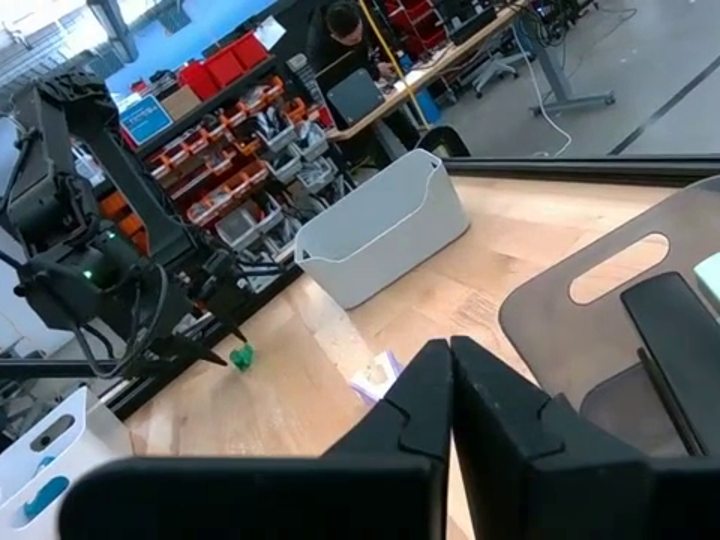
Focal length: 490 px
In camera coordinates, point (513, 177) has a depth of 57.3 centimeters.
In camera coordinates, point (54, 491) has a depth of 50.1 centimeters.
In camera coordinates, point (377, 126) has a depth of 247.8 centimeters.
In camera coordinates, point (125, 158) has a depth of 70.2 centimeters.
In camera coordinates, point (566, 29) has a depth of 381.9 centimeters.
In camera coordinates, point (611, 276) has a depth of 33.7 centimeters.
